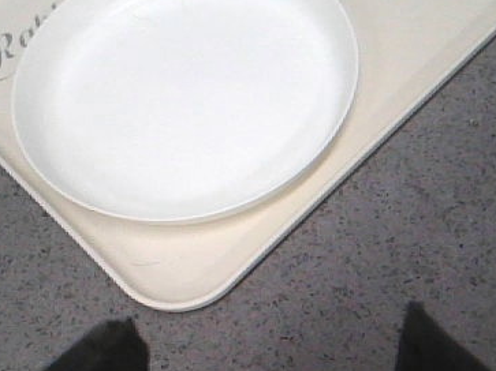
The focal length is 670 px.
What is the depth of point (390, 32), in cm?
37.4
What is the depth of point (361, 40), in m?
0.373
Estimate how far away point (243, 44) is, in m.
0.379
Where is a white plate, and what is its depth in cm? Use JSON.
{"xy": [189, 82], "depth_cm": 37.1}
